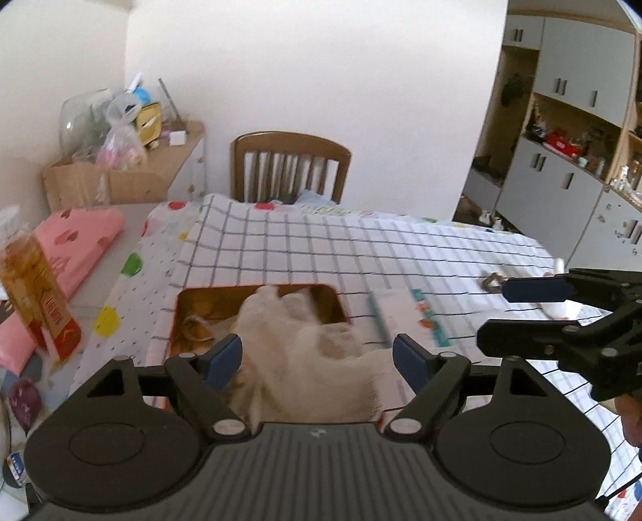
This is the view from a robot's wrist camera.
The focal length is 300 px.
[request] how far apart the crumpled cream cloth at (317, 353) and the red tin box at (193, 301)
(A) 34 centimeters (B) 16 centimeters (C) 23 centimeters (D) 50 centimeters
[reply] (B) 16 centimeters
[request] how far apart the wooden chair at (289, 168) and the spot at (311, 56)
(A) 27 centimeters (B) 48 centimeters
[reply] (B) 48 centimeters
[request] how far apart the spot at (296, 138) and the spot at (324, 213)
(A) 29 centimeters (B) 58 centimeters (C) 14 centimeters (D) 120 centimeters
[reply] (B) 58 centimeters
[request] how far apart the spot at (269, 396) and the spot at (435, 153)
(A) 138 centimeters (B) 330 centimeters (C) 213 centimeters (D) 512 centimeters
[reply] (A) 138 centimeters
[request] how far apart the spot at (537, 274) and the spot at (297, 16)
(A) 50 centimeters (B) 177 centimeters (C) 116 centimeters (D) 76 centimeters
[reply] (C) 116 centimeters
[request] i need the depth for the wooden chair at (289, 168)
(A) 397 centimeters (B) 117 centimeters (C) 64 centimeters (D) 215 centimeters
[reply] (B) 117 centimeters
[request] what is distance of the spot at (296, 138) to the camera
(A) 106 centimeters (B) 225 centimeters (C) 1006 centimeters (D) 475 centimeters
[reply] (A) 106 centimeters
